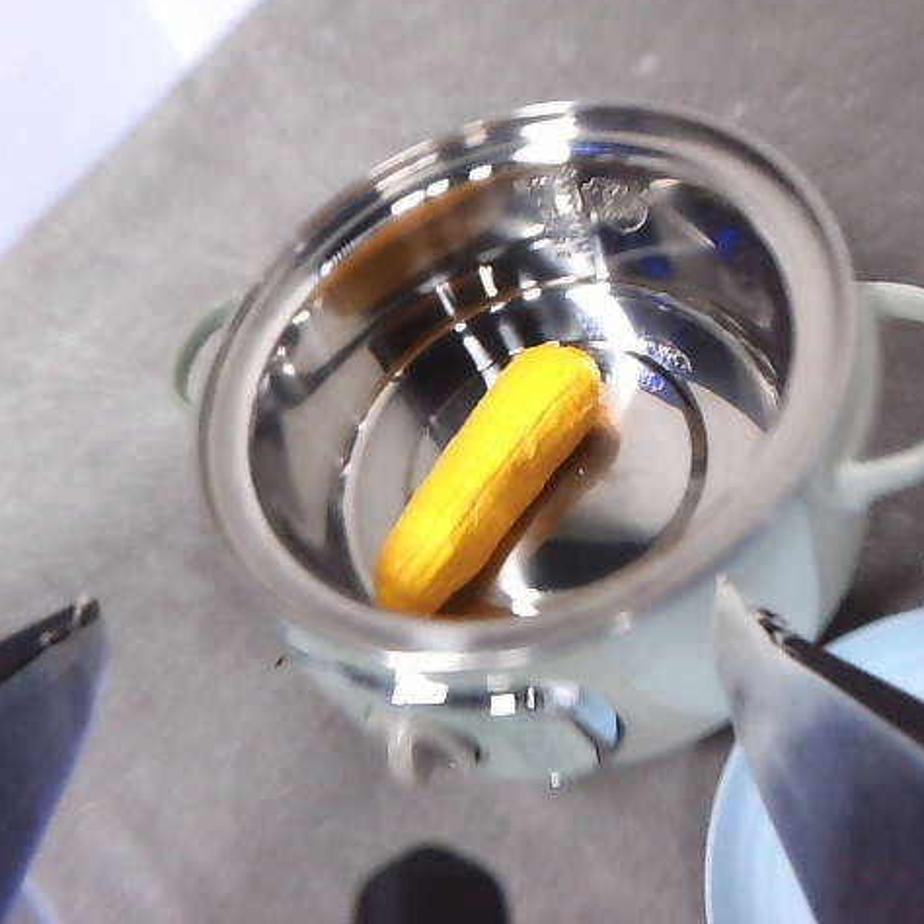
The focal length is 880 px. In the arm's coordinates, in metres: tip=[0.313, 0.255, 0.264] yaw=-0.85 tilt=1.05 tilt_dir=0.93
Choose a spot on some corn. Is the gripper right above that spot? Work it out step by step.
Corn: at (488, 474)
Going straight down, the gripper lands at: (638, 916)
Gap right in the picture ≈ -0.025 m
Gap up in the picture ≈ 0.139 m
Picture right, in the arm's axes = (cos(yaw), sin(yaw)) = (cos(-0.85), sin(-0.85)) = (0.660, -0.751)
Picture up, in the arm's axes = (-sin(yaw), cos(yaw)) = (0.751, 0.660)
Move = gap right · picture right + gap up · picture up = -0.025 · (0.660, -0.751) + 0.139 · (0.751, 0.660) = (0.088, 0.111) m
Goal = tip + move = (0.313, 0.255) + (0.088, 0.111) = (0.401, 0.366) m
Distance to move = √(0.088² + 0.111²) = 0.142 m
Lined up (within 0.02 m)? 0.142 ≥ 0.02, so no
